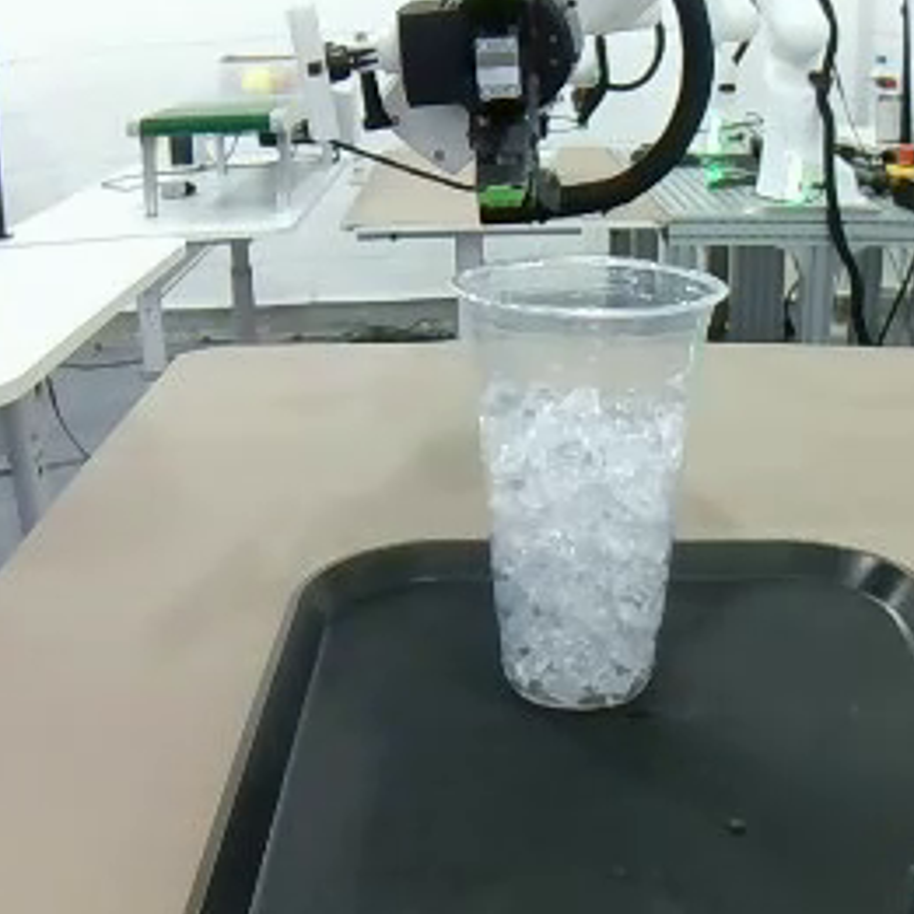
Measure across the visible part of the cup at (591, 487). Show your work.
Real size ≈ 16.3 cm
Opposite edges: (591, 257), (591, 709)
Apparent size = 709 - 257 = 452 px
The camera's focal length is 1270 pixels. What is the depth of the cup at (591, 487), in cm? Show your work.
Depth = focal length × real size / apparent size = 1270 × 16.3 / 452 = 45.8 cm
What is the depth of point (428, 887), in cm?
36.6
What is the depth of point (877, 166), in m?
2.476
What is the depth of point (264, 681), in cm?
44.3
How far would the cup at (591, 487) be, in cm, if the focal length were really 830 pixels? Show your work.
Depth = focal length × real size / apparent size = 830 × 16.3 / 452 = 29.9 cm
